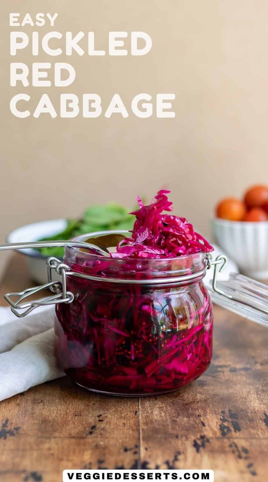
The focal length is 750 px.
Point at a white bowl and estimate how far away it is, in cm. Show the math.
Location: (35, 236)
Opposite edges: (32, 278), (41, 221)
Apparent size = √((41 − 32)² + (278 − 221)²) = 58 px
Actual size ≈ 5.7 cm
Distance = focal length × actual size / apparent size = 750 × 5.7 / 58 = 73.7 cm
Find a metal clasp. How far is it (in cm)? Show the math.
Location: (50, 285)
Opposite edges: (11, 311), (69, 269)
Apparent size = √((69 − 11)² + (311 − 269)²) = 72 px
Actual size ≈ 4.6 cm
Distance = focal length × actual size / apparent size = 750 × 4.6 / 72 = 47.9 cm
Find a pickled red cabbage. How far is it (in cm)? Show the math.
Location: (138, 312)
Opposite edges: (107, 391), (168, 192)
Apparent size = √((168 − 107)² + (391 − 192)²) = 208 px
Actual size ≈ 13.4 cm
Distance = focal length × actual size / apparent size = 750 × 13.4 / 208 = 48.3 cm
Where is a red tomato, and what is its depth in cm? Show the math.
Location: (231, 209)
Opposite edges: (216, 208), (245, 210)
Apparent size = √((245 − 216)² + (210 − 208)²) = 29 px
Actual size ≈ 3.0 cm
Distance = focal length × actual size / apparent size = 750 × 3.0 / 29 = 77.6 cm
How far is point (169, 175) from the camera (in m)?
0.92
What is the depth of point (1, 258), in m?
0.97
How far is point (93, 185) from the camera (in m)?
0.92
